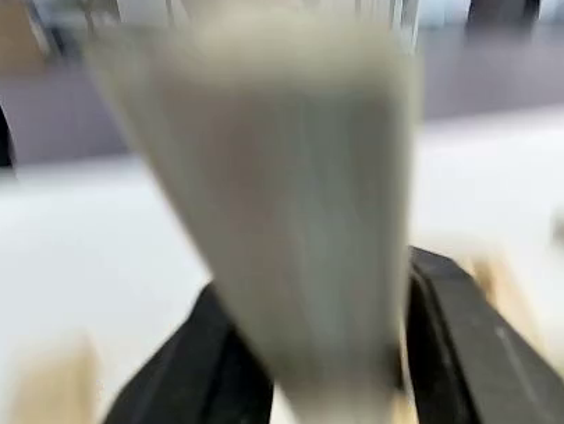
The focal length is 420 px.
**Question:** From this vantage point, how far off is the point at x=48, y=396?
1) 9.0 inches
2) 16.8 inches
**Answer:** 1)

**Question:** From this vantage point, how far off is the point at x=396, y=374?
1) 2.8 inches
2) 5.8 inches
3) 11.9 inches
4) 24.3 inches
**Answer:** 1)

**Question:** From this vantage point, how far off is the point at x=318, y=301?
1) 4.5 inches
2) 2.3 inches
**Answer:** 2)

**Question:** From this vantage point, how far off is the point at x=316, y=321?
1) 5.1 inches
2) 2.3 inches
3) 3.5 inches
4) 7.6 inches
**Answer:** 2)

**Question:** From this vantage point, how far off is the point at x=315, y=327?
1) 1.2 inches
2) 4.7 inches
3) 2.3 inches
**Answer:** 3)

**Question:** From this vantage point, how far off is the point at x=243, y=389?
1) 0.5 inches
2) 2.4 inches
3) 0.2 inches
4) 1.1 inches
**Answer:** 2)

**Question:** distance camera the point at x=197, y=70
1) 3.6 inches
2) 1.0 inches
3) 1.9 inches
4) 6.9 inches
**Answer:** 3)

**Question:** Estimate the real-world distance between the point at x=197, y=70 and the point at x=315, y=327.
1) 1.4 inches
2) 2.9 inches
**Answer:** 1)

